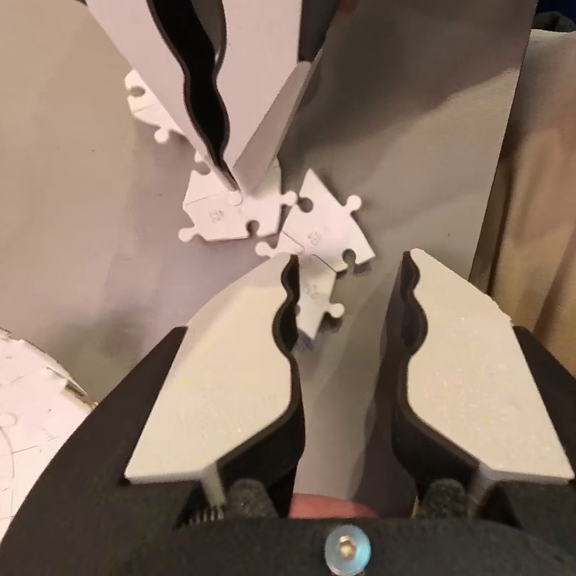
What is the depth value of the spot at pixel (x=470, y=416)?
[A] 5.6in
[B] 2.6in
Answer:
B
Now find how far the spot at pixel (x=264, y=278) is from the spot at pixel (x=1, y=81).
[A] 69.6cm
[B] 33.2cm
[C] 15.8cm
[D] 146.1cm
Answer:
C
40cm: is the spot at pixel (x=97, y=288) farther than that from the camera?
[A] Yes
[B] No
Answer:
B
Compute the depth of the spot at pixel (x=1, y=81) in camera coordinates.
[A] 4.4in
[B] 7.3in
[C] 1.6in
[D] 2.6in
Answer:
B
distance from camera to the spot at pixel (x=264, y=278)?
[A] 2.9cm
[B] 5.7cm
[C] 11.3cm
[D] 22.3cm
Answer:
C
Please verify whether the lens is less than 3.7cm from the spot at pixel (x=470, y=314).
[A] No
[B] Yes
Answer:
A
